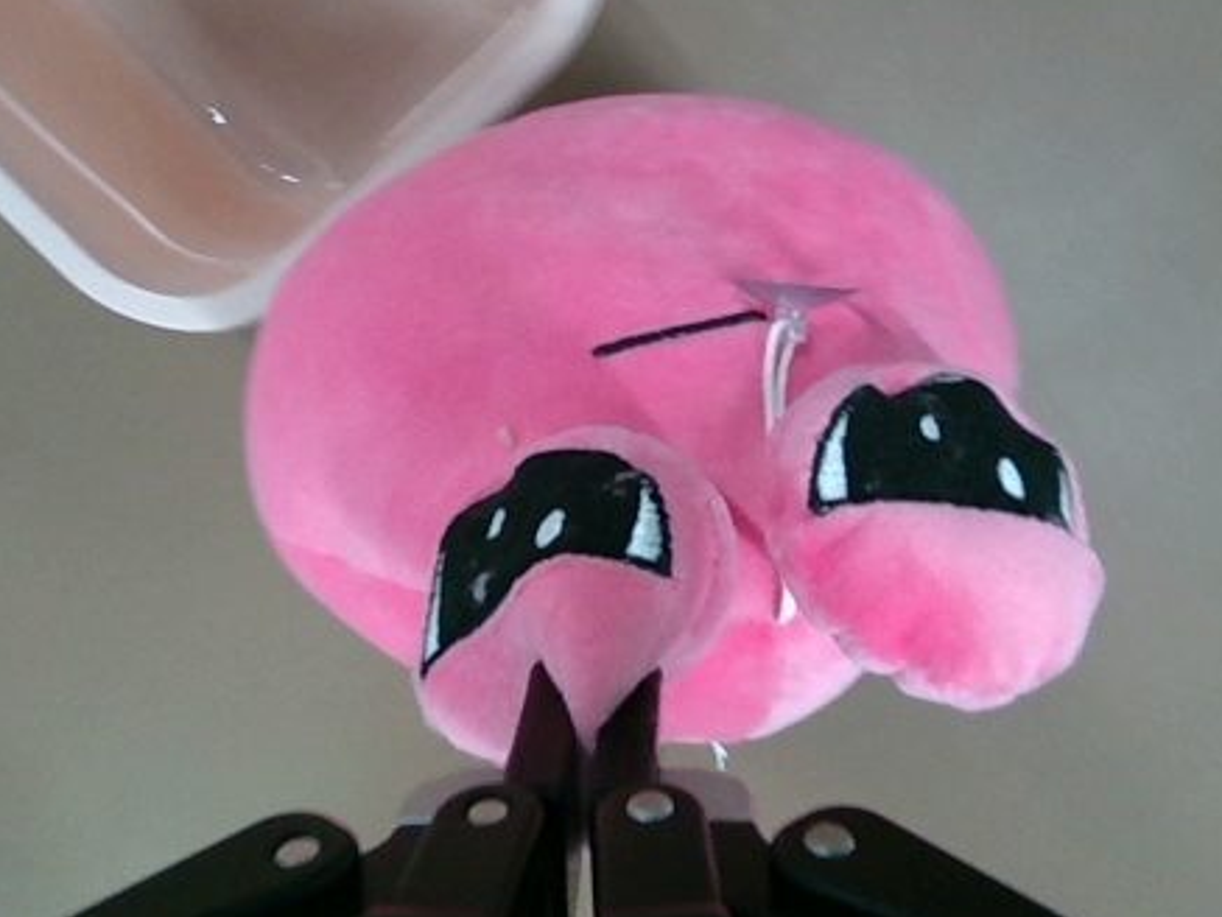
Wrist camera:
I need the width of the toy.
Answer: 16.2 centimeters
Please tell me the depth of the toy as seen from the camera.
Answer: 20.3 centimeters
